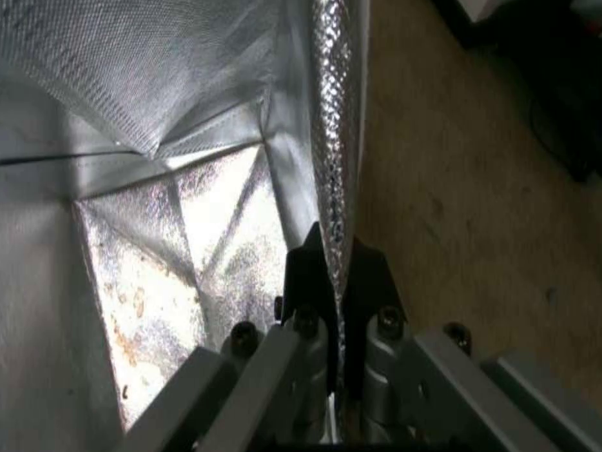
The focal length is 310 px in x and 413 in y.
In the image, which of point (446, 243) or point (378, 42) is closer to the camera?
point (446, 243)

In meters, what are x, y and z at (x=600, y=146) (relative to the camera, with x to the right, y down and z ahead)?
(0.687, -0.138, 0.704)

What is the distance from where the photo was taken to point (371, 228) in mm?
603

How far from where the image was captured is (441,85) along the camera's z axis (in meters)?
0.778

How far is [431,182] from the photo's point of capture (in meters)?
0.670

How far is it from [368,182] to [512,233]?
13.07 inches

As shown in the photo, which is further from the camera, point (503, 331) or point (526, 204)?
point (526, 204)

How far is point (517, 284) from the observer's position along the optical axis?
2.053 ft

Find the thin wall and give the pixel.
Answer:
(335, 157)

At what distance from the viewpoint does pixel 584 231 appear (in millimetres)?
709

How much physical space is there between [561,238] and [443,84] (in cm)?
38.0

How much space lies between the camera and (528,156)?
2.473ft

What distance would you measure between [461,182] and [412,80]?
0.738 ft

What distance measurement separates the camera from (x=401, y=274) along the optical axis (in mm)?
587

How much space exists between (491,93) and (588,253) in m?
0.359

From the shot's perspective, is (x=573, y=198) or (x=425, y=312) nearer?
(x=425, y=312)

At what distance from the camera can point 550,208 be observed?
714mm

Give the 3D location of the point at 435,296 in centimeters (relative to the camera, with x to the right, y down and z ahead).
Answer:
(25.4, 10.0, 58.5)
